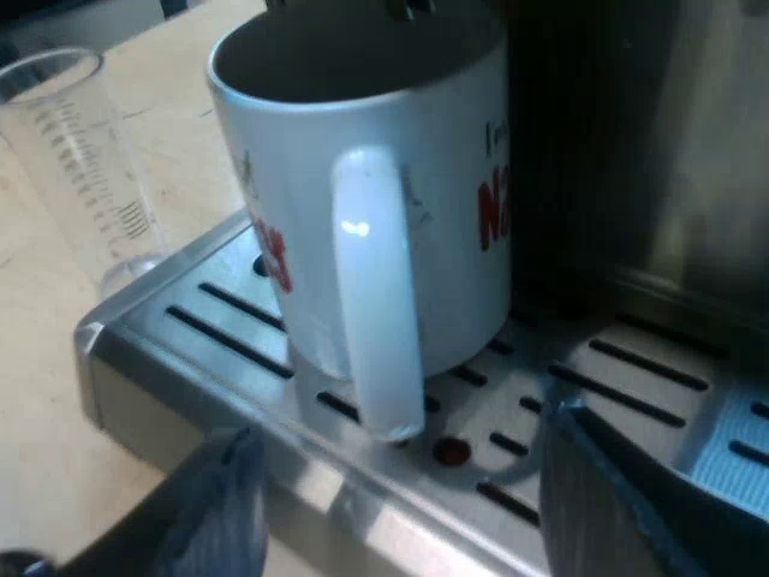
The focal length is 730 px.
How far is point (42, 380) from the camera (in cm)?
33.6
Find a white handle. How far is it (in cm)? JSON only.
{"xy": [369, 207], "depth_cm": 15.8}
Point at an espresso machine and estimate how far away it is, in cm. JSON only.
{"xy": [637, 323], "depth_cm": 23.9}
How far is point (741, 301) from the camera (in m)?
0.23
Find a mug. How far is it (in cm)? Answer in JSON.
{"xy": [364, 119], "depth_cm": 16.8}
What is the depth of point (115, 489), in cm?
28.3
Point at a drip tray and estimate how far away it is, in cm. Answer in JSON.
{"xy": [188, 355], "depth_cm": 25.3}
